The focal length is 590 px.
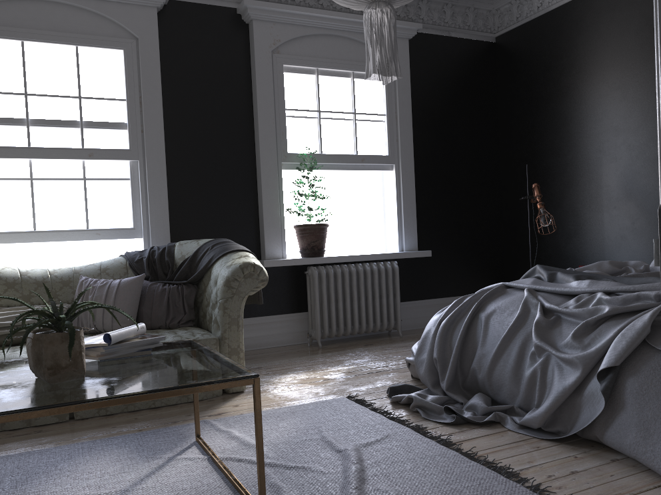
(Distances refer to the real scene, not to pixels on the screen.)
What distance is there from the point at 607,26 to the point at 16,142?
570 centimetres

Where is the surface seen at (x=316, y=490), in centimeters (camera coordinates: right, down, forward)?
(-6, 103, 247)

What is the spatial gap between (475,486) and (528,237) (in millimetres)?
5123

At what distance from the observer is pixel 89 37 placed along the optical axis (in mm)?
5305

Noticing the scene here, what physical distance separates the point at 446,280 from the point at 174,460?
477cm

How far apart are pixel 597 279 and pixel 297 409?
2.07 m

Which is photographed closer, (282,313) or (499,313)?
(499,313)

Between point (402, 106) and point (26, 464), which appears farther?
point (402, 106)

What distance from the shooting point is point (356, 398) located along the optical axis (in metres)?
3.89

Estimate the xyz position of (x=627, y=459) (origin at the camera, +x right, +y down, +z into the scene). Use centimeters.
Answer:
(135, 96, 266)

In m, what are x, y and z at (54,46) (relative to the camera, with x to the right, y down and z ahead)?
(-2.41, -1.75, 5.20)

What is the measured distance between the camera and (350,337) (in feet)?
21.2

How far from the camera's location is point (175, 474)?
2722mm

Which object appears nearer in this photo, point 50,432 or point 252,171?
point 50,432

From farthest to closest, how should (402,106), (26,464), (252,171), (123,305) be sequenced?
(402,106) > (252,171) > (123,305) > (26,464)

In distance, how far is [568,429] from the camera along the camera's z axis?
9.70 feet

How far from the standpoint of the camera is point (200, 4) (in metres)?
5.85

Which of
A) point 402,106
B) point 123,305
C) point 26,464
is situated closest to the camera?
point 26,464

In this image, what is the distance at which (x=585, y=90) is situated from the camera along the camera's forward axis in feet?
20.6

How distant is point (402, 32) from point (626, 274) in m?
3.79

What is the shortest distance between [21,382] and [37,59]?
3813 millimetres

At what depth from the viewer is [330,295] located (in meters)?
6.02

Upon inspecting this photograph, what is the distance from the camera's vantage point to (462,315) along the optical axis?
3.96 m
